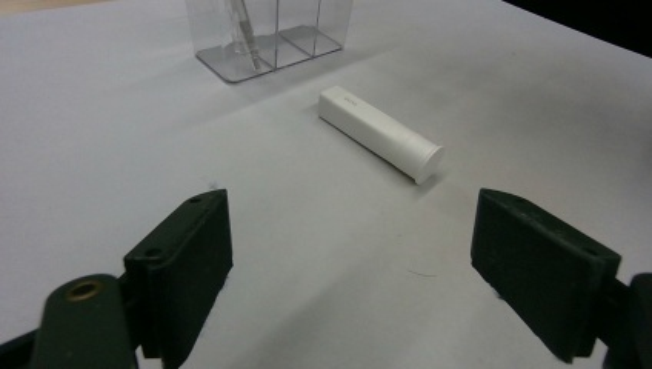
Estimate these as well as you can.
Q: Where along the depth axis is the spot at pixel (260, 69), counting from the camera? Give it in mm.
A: 264
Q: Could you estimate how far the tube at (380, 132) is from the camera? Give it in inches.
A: 8.2
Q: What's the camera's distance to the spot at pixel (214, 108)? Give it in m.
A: 0.235
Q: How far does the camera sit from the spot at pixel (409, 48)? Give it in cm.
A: 34.2
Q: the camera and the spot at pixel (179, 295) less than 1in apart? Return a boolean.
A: false
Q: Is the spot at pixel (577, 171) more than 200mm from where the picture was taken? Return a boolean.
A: true
